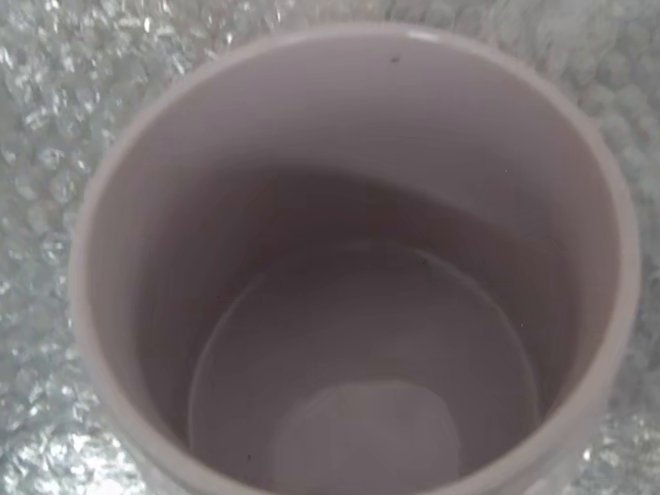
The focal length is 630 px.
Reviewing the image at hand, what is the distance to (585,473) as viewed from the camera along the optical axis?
0.187 metres

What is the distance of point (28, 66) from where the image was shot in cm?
21.5

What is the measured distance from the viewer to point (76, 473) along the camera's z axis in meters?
0.199

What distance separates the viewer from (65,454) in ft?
0.655

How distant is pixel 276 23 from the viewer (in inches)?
8.24
